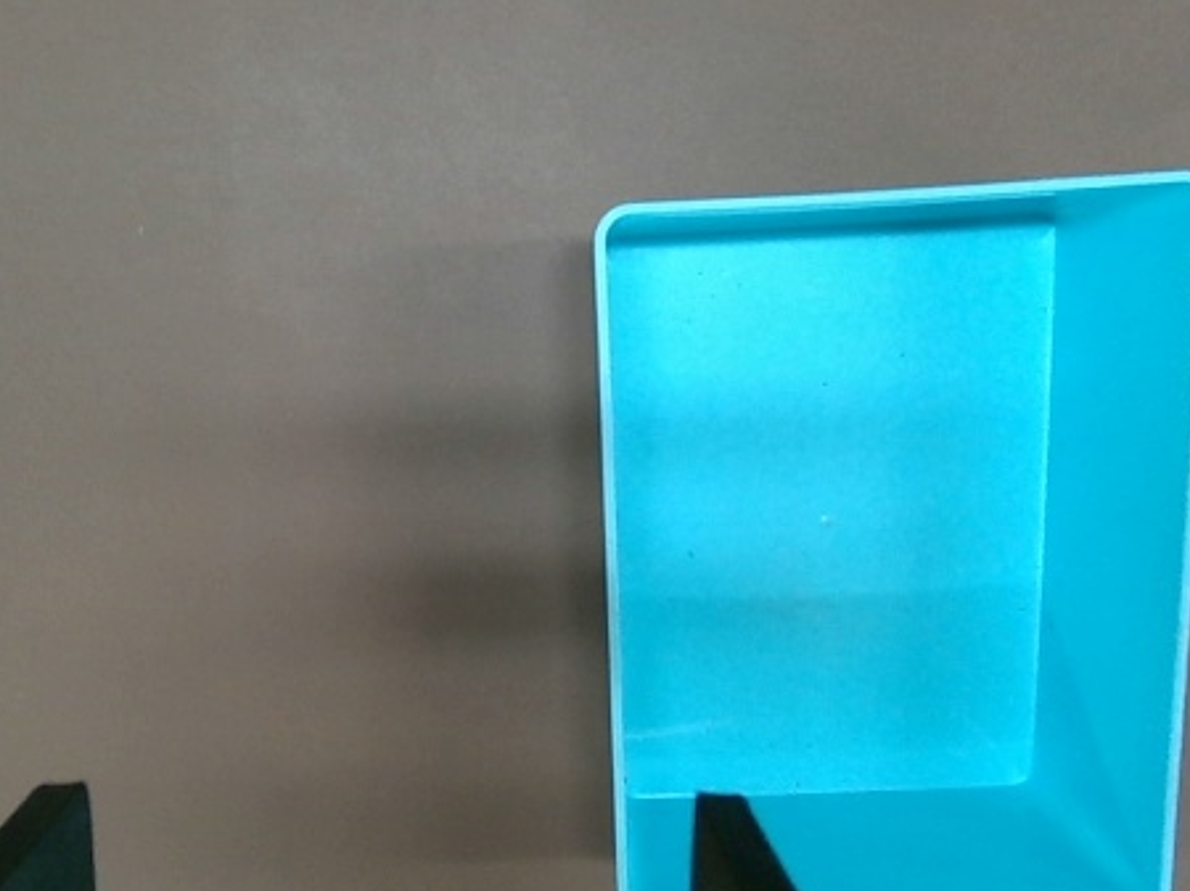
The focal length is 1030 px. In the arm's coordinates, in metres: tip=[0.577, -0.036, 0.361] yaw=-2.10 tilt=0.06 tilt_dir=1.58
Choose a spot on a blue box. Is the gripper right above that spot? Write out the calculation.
Blue box: at (905, 413)
Where the gripper would land: (476, 459)
Error right in the image: about 0.215 m
Error up in the image: about 0.023 m
Image right, in the arm's axes = (cos(yaw), sin(yaw)) = (cos(-2.10), sin(-2.10)) = (-0.505, -0.863)
Image up, in the arm's axes = (-sin(yaw), cos(yaw)) = (0.863, -0.505)
Move = error right * image right + error up * image up = 0.215 * (-0.505, -0.863) + 0.023 * (0.863, -0.505) = (-0.089, -0.197) m
Goal = tip + move = (0.577, -0.036) + (-0.089, -0.197) = (0.488, -0.233) m
Length of the move = sqrt((-0.089)^2 + (-0.197)^2) = 0.216 m
Lined up (within 0.02 m)? 0.216 >= 0.02, so no
